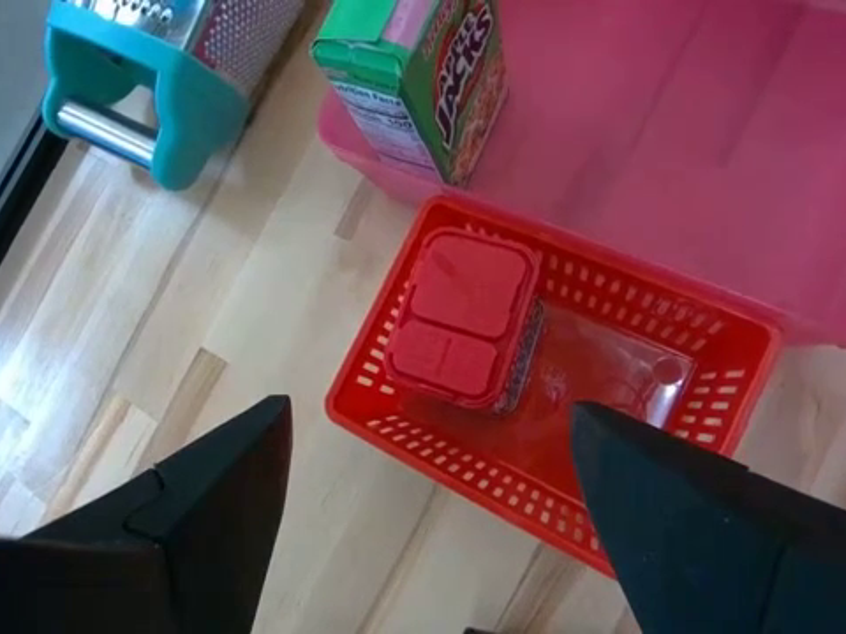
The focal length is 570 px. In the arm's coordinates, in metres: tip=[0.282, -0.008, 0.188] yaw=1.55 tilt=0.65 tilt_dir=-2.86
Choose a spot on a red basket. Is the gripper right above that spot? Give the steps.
Red basket: at (510, 469)
Going straight down, the gripper lands at: (485, 458)
Error right in the image ~ 0.011 m
Error up in the image ~ -0.006 m
Image right, in the arm's axes = (cos(yaw), sin(yaw)) = (cos(1.55), sin(1.55)) = (0.021, 1.000)
Image up, in the arm's axes = (-sin(yaw), cos(yaw)) = (-1.000, 0.021)
Move = error right * image right + error up * image up = 0.011 * (0.021, 1.000) + (-0.006) * (-1.000, 0.021) = (0.006, 0.011) m
Goal = tip + move = (0.282, -0.008) + (0.006, 0.011) = (0.288, 0.003) m
Length of the move = sqrt(0.006**2 + 0.011**2) = 0.013 m
Lined up (within 0.02 m)? 0.013 < 0.02, so yes
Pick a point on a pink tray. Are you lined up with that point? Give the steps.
Pink tray: at (718, 132)
Going straight down, the gripper lands at: (485, 458)
Error right in the image ~ 0.125 m
Error up in the image ~ 0.157 m
Image right, in the arm's axes = (cos(yaw), sin(yaw)) = (cos(1.55), sin(1.55)) = (0.021, 1.000)
Image up, in the arm's axes = (-sin(yaw), cos(yaw)) = (-1.000, 0.021)
Move = error right * image right + error up * image up = 0.125 * (0.021, 1.000) + 0.157 * (-1.000, 0.021) = (-0.154, 0.128) m
Goal = tip + move = (0.282, -0.008) + (-0.154, 0.128) = (0.128, 0.120) m
Length of the move = sqrt((-0.154)**2 + 0.128**2) = 0.200 m
Lined up (within 0.02 m)? 0.200 >= 0.02, so no
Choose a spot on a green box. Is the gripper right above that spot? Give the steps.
Green box: at (408, 58)
Going straight down, the gripper lands at: (485, 458)
Error right in the image ~ -0.014 m
Error up in the image ~ 0.138 m
Image right, in the arm's axes = (cos(yaw), sin(yaw)) = (cos(1.55), sin(1.55)) = (0.021, 1.000)
Image up, in the arm's axes = (-sin(yaw), cos(yaw)) = (-1.000, 0.021)
Move = error right * image right + error up * image up = -0.014 * (0.021, 1.000) + 0.138 * (-1.000, 0.021) = (-0.138, -0.011) m
Goal = tip + move = (0.282, -0.008) + (-0.138, -0.011) = (0.144, -0.019) m
Length of the move = sqrt((-0.138)**2 + (-0.011)**2) = 0.138 m
Lined up (within 0.02 m)? 0.138 >= 0.02, so no
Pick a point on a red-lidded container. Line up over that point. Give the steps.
Red-lidded container: at (464, 335)
Going straight down, the gripper lands at: (485, 458)
Error right in the image ~ -0.001 m
Error up in the image ~ 0.042 m
Image right, in the arm's axes = (cos(yaw), sin(yaw)) = (cos(1.55), sin(1.55)) = (0.021, 1.000)
Image up, in the arm's axes = (-sin(yaw), cos(yaw)) = (-1.000, 0.021)
Move = error right * image right + error up * image up = -0.001 * (0.021, 1.000) + 0.042 * (-1.000, 0.021) = (-0.042, 0.000) m
Goal = tip + move = (0.282, -0.008) + (-0.042, 0.000) = (0.240, -0.008) m
Length of the move = sqrt((-0.042)**2 + 0.000**2) = 0.042 m
Lined up already (within 0.02 m)? 0.042 >= 0.02, so no
